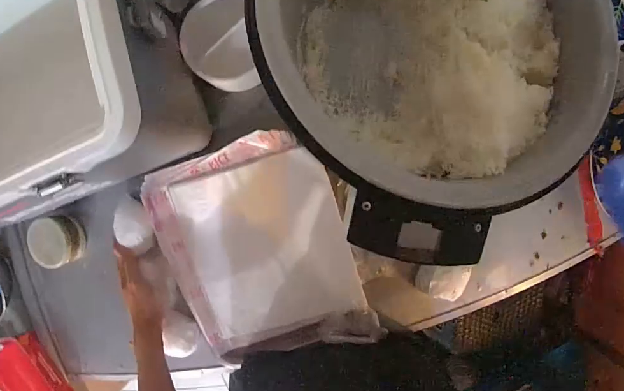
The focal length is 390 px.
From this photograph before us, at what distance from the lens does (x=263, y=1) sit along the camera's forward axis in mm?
286

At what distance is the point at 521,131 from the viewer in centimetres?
34.5

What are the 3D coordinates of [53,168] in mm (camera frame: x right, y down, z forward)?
(-214, -14, 272)

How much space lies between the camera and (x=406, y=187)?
298 mm

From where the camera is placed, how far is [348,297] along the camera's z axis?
59.0cm

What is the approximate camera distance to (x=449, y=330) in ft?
3.133

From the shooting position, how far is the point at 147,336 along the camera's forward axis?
0.550 metres

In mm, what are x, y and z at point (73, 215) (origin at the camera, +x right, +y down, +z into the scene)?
(-439, 52, 629)

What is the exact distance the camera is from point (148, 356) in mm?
528

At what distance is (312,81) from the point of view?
0.508 meters

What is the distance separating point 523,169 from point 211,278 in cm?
49.4

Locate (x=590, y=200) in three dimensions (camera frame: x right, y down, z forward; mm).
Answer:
(534, 32, 610)

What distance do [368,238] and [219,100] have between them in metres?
0.342

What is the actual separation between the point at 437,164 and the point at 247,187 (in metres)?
0.312

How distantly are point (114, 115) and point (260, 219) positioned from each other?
360 millimetres

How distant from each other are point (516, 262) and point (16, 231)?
0.994 meters

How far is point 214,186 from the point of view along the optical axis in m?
0.604
